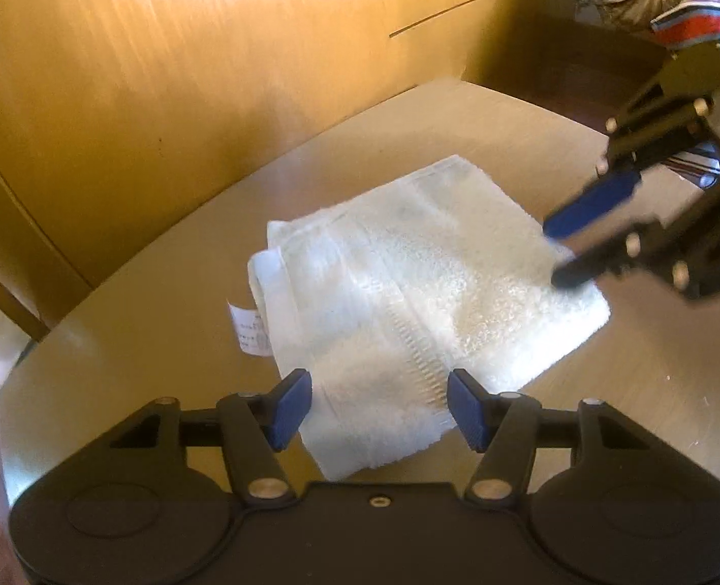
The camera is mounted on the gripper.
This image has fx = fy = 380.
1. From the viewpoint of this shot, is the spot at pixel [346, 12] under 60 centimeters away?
Yes.
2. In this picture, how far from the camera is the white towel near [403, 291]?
20.9 centimeters.
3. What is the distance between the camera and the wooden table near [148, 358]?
23.3 centimeters.
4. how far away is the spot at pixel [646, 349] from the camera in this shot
16.3 centimeters.
